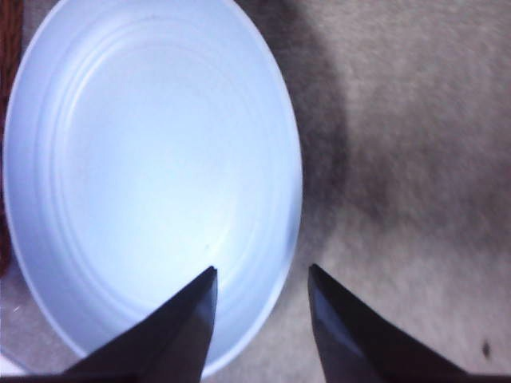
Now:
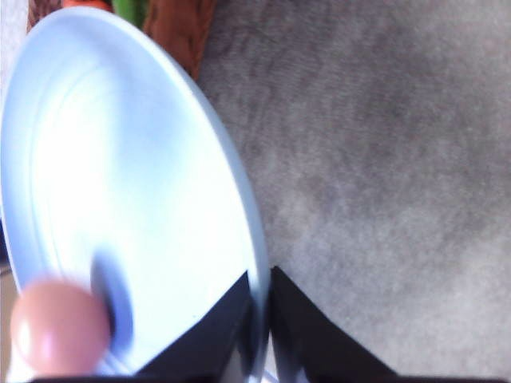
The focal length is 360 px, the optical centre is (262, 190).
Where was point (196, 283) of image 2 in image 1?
out of view
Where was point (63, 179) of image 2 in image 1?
out of view
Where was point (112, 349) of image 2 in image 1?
out of view
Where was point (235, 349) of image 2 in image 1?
on the gripper
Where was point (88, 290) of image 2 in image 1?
out of view
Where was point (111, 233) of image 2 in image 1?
out of view
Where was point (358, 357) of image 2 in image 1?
on the gripper
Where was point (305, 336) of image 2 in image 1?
on the gripper
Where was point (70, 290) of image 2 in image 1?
out of view
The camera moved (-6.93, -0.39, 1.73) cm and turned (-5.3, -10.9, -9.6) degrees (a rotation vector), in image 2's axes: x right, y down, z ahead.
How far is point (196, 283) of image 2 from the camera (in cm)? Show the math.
In image 1: out of view, so can't triangulate
Depth ≈ 15.1 cm
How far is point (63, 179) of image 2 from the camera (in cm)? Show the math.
In image 1: out of view, so can't triangulate
Depth ≈ 20.4 cm
